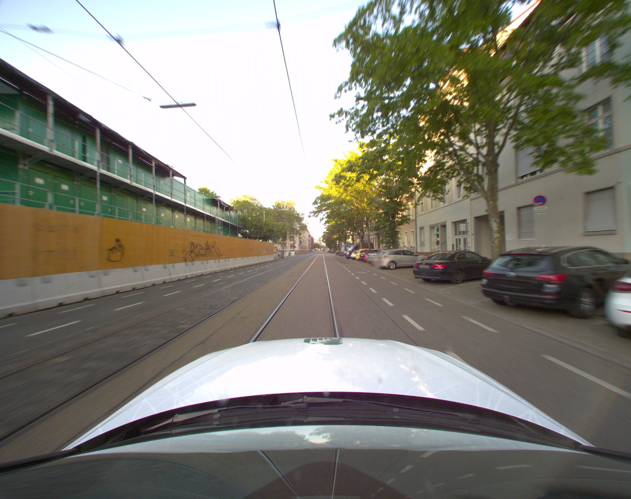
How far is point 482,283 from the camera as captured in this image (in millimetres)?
6064

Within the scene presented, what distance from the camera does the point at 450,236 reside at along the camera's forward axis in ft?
64.6

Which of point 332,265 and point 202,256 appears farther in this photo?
point 332,265

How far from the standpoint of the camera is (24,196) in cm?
1046

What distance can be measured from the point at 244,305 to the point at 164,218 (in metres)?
19.1

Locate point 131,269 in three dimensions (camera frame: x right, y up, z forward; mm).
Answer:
(-8332, -937, 10425)

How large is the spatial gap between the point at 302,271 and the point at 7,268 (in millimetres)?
12933

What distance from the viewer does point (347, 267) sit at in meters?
20.3

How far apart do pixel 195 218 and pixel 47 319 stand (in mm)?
23306

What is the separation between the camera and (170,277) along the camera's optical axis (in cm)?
1296

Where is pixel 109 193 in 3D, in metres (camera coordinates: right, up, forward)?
(-13.51, 3.45, 15.13)

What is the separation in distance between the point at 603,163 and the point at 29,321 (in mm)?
18868

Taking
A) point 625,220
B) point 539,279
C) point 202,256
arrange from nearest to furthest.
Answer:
1. point 539,279
2. point 625,220
3. point 202,256

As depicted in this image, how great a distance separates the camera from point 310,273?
608 inches

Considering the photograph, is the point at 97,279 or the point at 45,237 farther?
the point at 97,279

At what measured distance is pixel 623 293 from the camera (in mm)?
3644

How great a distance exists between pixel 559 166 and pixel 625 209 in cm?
496

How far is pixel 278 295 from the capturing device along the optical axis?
27.2 feet

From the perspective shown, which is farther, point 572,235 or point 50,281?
point 572,235

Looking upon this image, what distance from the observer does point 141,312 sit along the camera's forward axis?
6.44m

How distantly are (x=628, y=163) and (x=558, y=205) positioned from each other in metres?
2.67

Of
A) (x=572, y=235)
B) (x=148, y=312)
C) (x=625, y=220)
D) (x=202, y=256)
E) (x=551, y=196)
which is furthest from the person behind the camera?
(x=202, y=256)

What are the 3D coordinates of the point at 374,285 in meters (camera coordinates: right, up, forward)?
(2.39, -1.60, 10.35)
